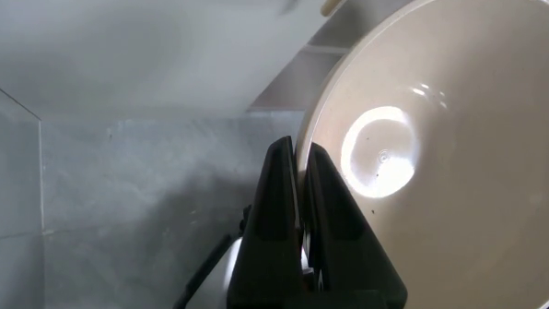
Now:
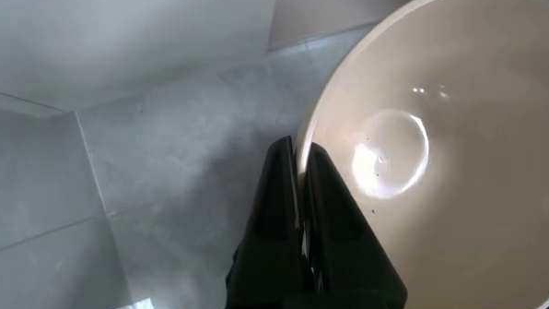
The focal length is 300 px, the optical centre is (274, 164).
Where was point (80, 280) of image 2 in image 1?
[9, 298]
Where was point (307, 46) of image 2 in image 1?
[270, 114]
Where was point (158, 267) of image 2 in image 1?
[87, 297]
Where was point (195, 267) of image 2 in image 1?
[128, 300]
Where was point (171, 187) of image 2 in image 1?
[123, 214]
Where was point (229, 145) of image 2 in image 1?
[189, 183]
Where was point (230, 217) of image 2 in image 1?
[175, 251]
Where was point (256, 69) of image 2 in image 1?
[225, 122]
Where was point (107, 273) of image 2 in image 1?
[31, 296]
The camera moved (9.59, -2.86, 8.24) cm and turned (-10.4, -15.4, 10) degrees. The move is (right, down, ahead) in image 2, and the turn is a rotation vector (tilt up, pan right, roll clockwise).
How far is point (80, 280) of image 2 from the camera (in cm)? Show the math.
Match in image 1: (9, 298)
Lens distortion: small
Corrected for the turn = (9, 298) rotated by (10.4, 15.4, -10) degrees = (154, 250)
Disparity in x = 154 - 80 = 74 px
Pixels from centre = 154 - 274 = -120 px
Depth = (focal length × move right - pixels from centre × move ahead) / disparity = (300 × 9.59 - (-120) × 8.24) / 74 = (2877 - (-988.8)) / 74 = 3865.8 / 74 = 52.2 cm
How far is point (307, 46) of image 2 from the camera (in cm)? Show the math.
Match in image 1: (270, 114)
Lens distortion: small
Corrected for the turn = (270, 114) rotated by (10.4, 15.4, -10) degrees = (339, 47)
Disparity in x = 339 - 307 = 32 px
Pixels from centre = 339 - 274 = 65 px
Depth = (focal length × move right - pixels from centre × move ahead) / disparity = (300 × 9.59 - 65 × 8.24) / 32 = (2877 - 535.6) / 32 = 2341.4 / 32 = 73.2 cm
